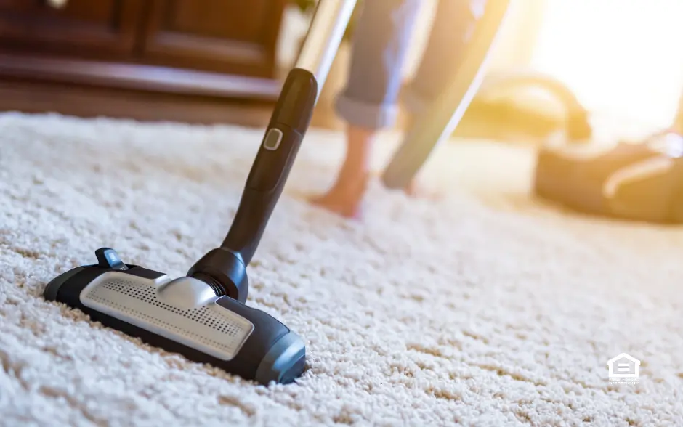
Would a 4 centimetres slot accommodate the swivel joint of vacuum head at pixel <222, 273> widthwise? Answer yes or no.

No.

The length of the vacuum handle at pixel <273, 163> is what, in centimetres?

About 20.1 centimetres.

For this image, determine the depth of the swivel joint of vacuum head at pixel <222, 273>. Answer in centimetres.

The depth is 107.6 centimetres.

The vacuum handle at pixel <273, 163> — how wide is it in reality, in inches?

I'd estimate 1.5 inches.

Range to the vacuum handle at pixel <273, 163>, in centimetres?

111.4 centimetres, roughly.

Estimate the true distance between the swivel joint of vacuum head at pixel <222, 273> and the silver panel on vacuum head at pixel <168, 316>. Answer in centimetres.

Close to 8.6 centimetres.

